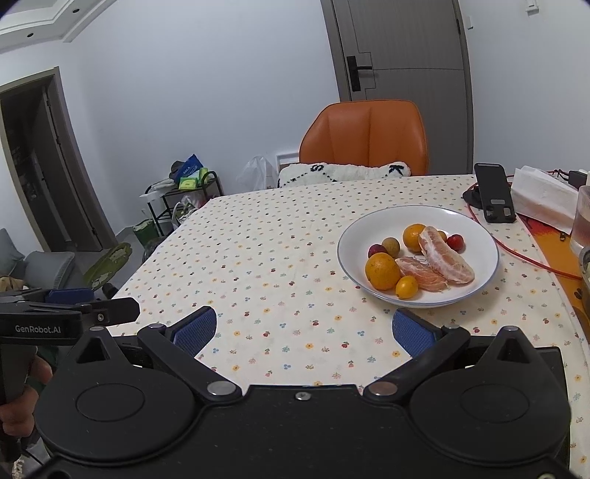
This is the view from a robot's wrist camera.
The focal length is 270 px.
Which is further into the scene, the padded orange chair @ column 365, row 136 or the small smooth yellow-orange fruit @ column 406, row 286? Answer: the padded orange chair
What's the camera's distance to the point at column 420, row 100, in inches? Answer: 57.5 in
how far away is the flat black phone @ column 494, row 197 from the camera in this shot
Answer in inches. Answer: 15.3 in
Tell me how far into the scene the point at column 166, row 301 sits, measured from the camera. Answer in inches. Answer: 14.7 in
